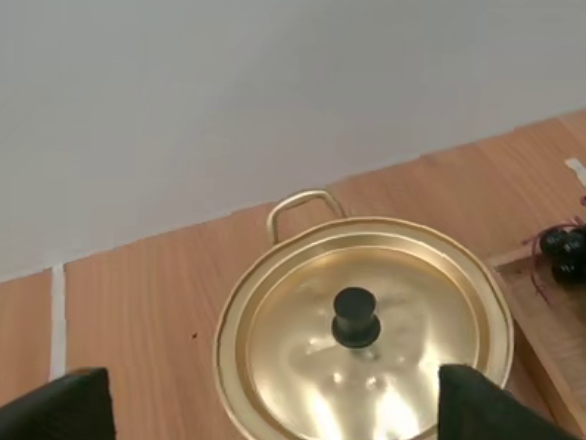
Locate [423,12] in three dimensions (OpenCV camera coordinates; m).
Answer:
(0.096, -0.152, 0.419)

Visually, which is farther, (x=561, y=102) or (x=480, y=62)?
(x=561, y=102)

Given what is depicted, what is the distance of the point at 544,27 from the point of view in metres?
0.45

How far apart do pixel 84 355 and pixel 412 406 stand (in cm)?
26.3

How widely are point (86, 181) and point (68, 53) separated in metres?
0.11

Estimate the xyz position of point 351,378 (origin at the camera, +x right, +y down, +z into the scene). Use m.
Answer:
(0.031, 0.085, 0.301)

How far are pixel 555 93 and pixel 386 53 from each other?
18.0cm

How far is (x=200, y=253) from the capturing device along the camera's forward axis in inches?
19.13

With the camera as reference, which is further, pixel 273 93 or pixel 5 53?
pixel 273 93

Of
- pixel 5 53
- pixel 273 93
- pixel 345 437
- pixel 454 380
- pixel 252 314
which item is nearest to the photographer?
pixel 454 380

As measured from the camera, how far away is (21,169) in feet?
1.42

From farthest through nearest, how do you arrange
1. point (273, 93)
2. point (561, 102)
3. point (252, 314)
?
1. point (561, 102)
2. point (273, 93)
3. point (252, 314)

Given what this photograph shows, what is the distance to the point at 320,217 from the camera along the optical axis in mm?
491

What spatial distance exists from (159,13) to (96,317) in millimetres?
234

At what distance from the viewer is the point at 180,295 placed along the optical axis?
1.506 feet

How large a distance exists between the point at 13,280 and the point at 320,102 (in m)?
0.30

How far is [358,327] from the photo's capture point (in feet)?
1.00

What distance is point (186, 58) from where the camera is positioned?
1.321 feet

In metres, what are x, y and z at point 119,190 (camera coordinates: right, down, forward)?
(-0.137, -0.023, 0.469)

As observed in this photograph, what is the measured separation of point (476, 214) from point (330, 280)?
0.17 m

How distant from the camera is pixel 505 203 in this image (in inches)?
18.25

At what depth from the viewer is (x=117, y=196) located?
471 mm

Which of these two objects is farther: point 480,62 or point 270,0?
point 480,62
